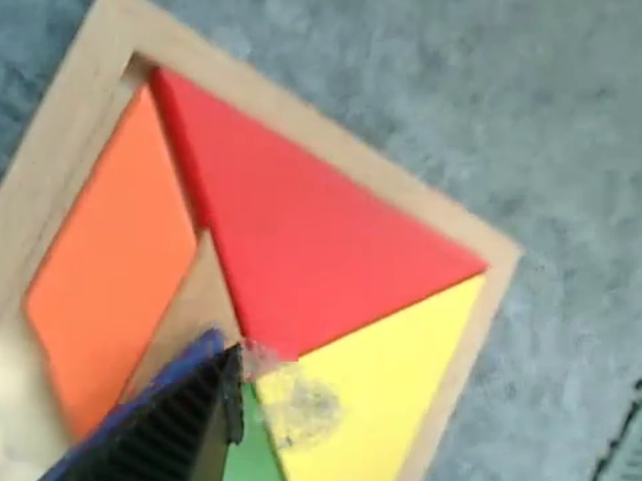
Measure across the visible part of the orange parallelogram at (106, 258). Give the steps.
Real span ~ 2.5 cm
Edge pixels: (58, 232), (173, 295)
Apparent span = sqrt((173 - 58)**2 + (295 - 232)**2) = 131 px
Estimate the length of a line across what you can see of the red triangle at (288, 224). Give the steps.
Real span ~ 3.9 cm
Edge pixels: (236, 310), (326, 163)
Apparent span = sqrt((326 - 236)**2 + (310 - 163)**2) = 172 px
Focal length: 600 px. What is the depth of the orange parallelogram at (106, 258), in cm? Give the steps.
Distance = focal length * real span / apparent span = 600 * 2.5 / 131 = 11.5 cm
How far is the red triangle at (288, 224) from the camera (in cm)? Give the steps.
Distance = focal length * real span / apparent span = 600 * 3.9 / 172 = 13.6 cm
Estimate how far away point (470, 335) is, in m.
0.157
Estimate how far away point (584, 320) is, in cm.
18.7
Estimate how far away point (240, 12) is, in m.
0.133
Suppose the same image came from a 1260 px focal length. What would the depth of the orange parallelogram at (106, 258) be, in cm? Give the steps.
Distance = focal length * real span / apparent span = 1260 * 2.5 / 131 = 24.0 cm
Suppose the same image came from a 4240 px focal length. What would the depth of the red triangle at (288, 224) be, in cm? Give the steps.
Distance = focal length * real span / apparent span = 4240 * 3.9 / 172 = 96.1 cm
